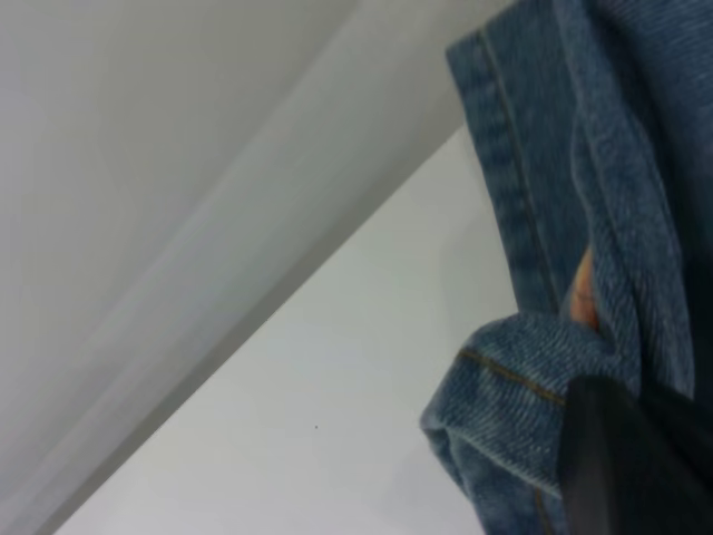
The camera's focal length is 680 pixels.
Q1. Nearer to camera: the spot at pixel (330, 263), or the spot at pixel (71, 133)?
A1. the spot at pixel (71, 133)

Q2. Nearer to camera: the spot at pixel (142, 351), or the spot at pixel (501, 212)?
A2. the spot at pixel (501, 212)

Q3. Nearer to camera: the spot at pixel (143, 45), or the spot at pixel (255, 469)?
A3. the spot at pixel (143, 45)

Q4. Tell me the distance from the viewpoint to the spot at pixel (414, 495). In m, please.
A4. 0.273 metres

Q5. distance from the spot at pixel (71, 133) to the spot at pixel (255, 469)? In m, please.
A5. 0.165 metres

